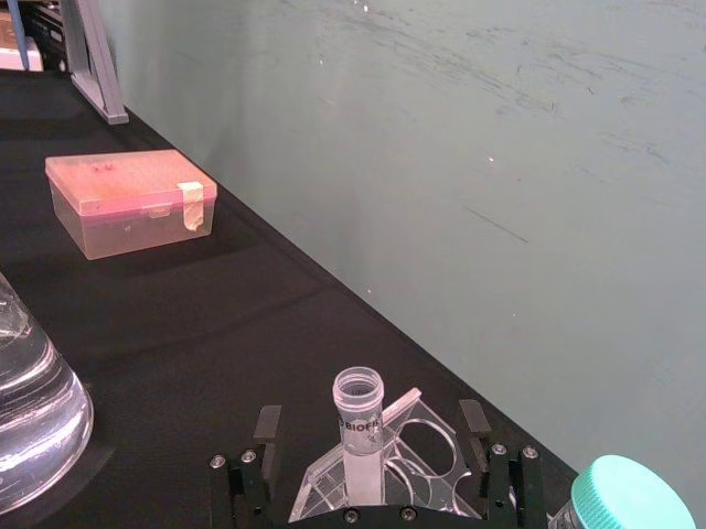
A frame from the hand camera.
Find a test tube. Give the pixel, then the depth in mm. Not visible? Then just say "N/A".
(359, 411), 152 millimeters
